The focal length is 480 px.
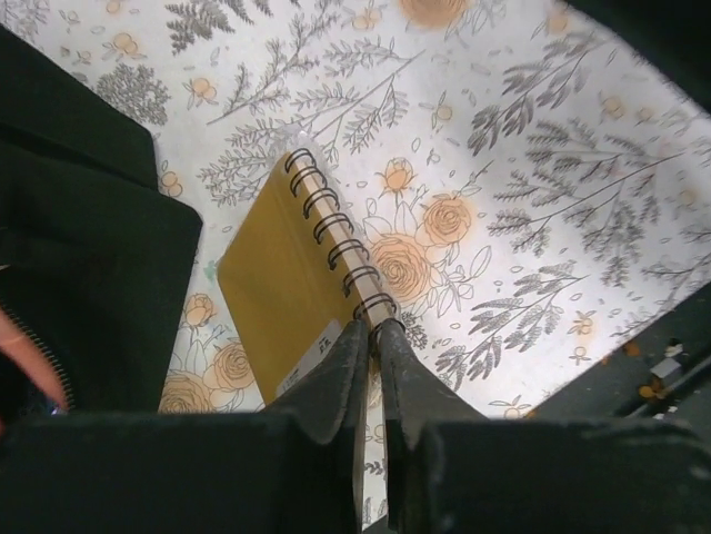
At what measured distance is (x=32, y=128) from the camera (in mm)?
171

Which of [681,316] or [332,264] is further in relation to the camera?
[681,316]

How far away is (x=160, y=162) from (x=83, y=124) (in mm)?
92

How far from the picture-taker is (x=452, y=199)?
0.277 m

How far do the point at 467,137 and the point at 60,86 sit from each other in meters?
0.201

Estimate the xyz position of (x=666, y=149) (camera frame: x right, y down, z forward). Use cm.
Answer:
(18.2, -6.9, 26.8)

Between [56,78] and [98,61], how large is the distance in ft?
0.457

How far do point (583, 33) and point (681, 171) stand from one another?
0.332ft

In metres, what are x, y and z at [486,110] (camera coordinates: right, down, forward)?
(0.078, -0.093, 0.281)

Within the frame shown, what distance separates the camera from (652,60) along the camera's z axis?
0.109m

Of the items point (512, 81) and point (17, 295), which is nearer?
point (17, 295)

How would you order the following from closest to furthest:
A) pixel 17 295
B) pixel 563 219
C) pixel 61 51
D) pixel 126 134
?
pixel 17 295 < pixel 126 134 < pixel 563 219 < pixel 61 51

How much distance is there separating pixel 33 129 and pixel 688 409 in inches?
12.95

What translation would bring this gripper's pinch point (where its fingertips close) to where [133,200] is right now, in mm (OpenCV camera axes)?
(-102, -49, 64)

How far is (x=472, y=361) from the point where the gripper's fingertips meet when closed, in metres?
0.135

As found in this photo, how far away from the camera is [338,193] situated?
284 millimetres

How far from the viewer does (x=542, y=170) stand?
274mm

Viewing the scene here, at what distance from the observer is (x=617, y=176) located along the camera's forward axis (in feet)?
0.883

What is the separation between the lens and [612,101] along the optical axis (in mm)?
274

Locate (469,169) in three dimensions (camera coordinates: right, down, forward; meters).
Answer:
(0.067, -0.057, 0.278)

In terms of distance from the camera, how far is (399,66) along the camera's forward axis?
28.9 centimetres

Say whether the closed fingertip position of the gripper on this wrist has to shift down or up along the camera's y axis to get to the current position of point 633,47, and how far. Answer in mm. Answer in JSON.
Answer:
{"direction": "up", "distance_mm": 75}

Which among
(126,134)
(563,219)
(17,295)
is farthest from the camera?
(563,219)

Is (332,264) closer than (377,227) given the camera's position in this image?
Yes

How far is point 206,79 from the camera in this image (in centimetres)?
30.0

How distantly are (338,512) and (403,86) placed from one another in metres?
0.268

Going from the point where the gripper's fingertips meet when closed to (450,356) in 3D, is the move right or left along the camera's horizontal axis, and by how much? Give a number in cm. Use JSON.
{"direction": "right", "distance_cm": 4.7}
